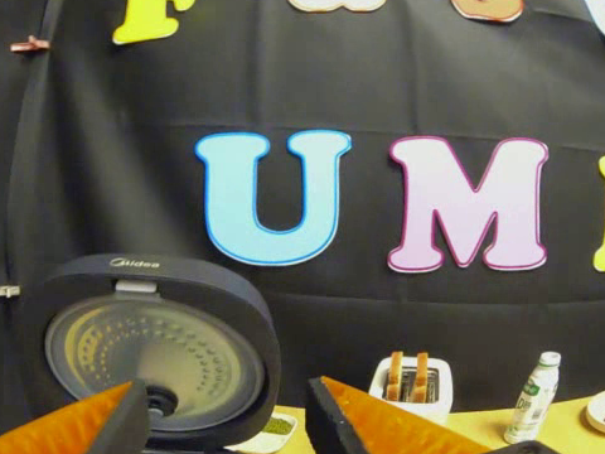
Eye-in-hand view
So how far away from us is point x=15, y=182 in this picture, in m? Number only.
0.858

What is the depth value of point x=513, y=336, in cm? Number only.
78.3

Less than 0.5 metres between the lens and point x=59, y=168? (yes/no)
No

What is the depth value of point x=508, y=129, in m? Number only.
0.797

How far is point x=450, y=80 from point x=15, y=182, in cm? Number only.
112.3

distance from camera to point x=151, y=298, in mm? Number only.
299

